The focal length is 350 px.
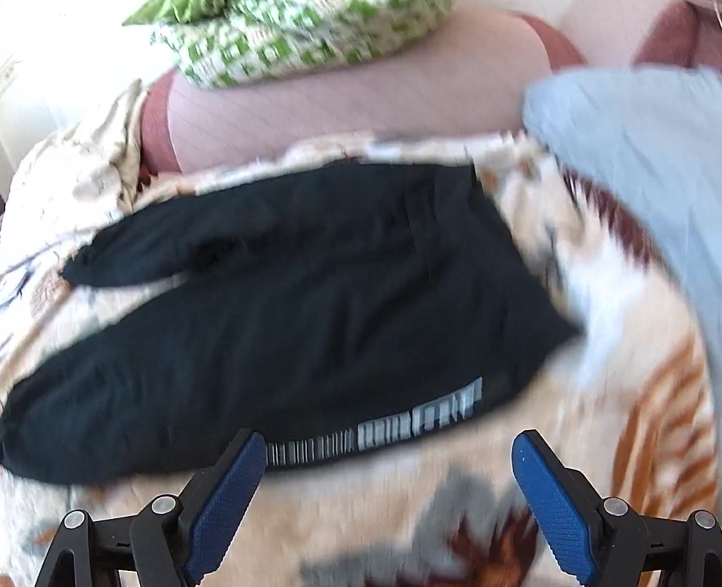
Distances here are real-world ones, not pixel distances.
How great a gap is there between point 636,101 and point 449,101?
277mm

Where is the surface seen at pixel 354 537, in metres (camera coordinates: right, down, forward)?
(-0.005, 0.124, 0.150)

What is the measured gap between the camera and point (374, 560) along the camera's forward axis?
14.0 cm

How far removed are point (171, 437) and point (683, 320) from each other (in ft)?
1.048

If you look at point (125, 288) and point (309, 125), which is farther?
point (309, 125)

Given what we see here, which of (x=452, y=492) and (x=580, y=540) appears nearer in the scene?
(x=580, y=540)

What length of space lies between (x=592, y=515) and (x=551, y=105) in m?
0.475

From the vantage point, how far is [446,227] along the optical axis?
288mm

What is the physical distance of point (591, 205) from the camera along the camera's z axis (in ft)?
0.867

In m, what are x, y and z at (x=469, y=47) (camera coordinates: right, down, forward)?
(0.154, -0.383, 0.426)

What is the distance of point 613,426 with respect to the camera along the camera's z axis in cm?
14.1

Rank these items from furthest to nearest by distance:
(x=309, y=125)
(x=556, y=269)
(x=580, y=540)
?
1. (x=309, y=125)
2. (x=556, y=269)
3. (x=580, y=540)

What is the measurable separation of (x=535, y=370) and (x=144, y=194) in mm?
621

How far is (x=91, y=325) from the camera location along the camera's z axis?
0.994 feet

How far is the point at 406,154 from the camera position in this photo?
444 mm

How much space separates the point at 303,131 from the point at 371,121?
10.6 cm

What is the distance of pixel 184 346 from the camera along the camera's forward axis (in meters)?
0.249

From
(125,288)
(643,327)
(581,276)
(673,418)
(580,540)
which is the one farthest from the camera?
(125,288)

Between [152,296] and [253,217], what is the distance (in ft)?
0.413

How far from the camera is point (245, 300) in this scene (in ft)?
0.911

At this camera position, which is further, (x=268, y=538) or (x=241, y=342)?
(x=241, y=342)

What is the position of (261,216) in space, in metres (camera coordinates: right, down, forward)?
(-0.096, -0.075, 0.327)

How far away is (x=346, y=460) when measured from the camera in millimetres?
181
